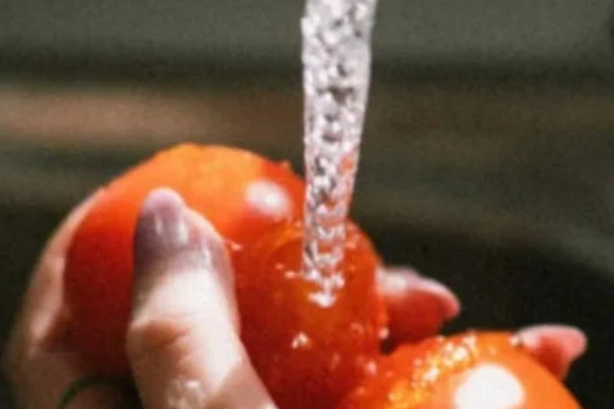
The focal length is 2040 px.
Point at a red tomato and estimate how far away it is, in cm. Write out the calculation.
Pixel: (116, 217)
Endpoints: (69, 308), (261, 157)
Size in pixels = sqrt((261 - 69)^2 + (308 - 157)^2) = 244 px
Actual size: about 5.2 cm
Distance = focal length * actual size / size in pixels = 2040 * 5.2 / 244 = 43.5 cm
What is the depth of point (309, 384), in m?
0.416
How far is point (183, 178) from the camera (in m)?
0.434
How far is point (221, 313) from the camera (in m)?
0.391
